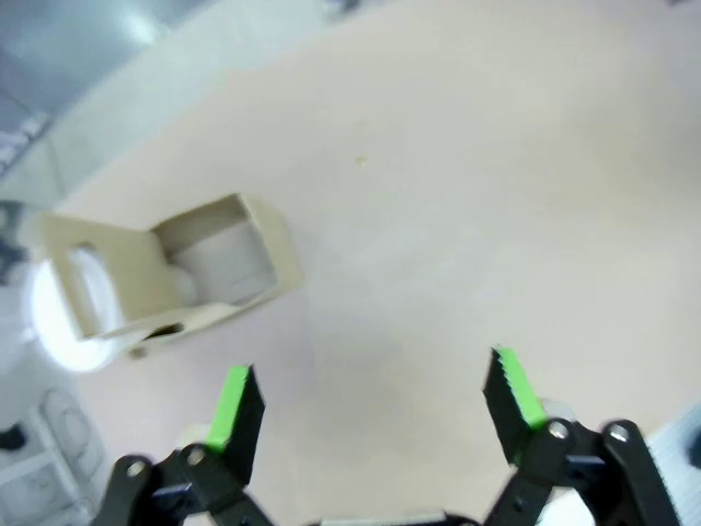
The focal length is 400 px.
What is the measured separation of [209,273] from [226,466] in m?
0.341

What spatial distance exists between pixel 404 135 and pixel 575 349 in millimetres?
284

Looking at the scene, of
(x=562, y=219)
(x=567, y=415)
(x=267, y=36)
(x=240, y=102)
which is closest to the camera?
(x=567, y=415)

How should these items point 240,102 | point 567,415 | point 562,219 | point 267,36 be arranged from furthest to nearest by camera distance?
point 267,36
point 240,102
point 562,219
point 567,415

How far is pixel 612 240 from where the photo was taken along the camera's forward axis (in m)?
0.360

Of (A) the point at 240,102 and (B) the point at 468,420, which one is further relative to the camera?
(A) the point at 240,102

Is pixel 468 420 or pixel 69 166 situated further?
pixel 69 166

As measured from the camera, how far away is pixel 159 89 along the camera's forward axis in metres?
1.367

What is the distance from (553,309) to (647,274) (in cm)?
13.0

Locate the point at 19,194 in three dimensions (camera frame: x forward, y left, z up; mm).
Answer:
(1439, 1628, 365)

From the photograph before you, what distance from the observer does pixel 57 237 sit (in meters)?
0.192

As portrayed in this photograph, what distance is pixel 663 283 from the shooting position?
351mm

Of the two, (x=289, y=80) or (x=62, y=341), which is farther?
(x=289, y=80)

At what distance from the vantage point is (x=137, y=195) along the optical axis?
41.9 cm

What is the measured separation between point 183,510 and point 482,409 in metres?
0.342

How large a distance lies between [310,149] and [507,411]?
1.132ft

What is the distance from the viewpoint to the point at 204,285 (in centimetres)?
40.4

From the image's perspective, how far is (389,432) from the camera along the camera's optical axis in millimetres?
377

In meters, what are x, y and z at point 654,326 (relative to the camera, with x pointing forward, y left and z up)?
(0.350, -0.342, -0.064)

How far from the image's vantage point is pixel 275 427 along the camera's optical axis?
388 mm

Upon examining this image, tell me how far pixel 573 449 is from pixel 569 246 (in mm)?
333

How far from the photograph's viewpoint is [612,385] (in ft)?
1.160

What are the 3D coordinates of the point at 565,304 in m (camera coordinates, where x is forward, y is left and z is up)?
(0.364, -0.220, -0.036)
